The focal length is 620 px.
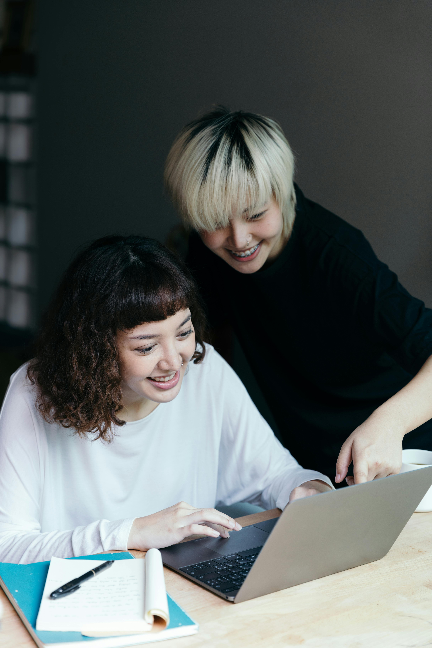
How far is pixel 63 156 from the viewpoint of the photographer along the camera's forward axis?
3.25m

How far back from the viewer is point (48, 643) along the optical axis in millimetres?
747

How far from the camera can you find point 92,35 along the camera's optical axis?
309cm

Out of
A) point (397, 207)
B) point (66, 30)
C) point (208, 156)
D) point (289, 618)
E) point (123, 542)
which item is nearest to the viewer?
point (289, 618)

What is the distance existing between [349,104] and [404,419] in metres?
1.43

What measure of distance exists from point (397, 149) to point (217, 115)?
950 mm

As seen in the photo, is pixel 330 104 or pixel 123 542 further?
pixel 330 104

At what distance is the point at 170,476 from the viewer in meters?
1.42

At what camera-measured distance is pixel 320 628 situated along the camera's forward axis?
0.81 metres

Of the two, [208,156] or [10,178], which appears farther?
[10,178]

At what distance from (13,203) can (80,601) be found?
2837 mm

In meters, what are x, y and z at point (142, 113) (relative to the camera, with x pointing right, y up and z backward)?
(-0.36, 1.02, -2.99)

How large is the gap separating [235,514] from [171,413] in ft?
1.06

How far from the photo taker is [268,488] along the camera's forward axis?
4.61 ft

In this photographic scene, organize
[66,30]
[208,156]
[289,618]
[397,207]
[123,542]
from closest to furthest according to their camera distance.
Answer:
[289,618], [123,542], [208,156], [397,207], [66,30]

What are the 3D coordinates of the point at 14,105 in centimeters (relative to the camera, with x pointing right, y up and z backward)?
(-105, 115, -325)

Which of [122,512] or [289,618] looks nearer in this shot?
[289,618]

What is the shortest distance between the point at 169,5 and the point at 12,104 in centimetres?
101

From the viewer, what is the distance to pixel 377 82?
2.12 m

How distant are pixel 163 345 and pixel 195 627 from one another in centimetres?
54

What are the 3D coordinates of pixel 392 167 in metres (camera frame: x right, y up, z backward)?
(0.61, 0.54, -2.14)

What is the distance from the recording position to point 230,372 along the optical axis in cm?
152

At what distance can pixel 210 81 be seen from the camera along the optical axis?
2.66m
